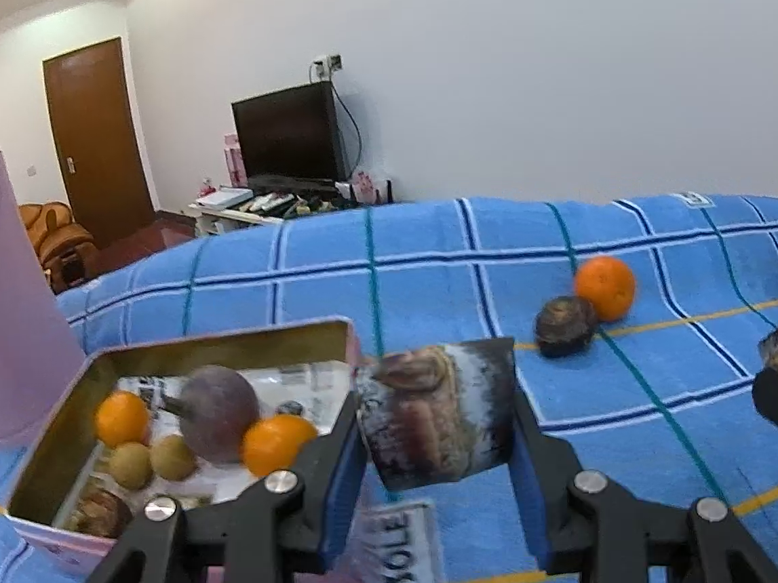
- Find the true width of the dark brown fruit at (x=566, y=323). I need it in centimetres.
= 4.2
- Could you check which is nearer to the camera, the dark brown fruit at (x=566, y=323) or the blue checked cloth?
= dark brown fruit
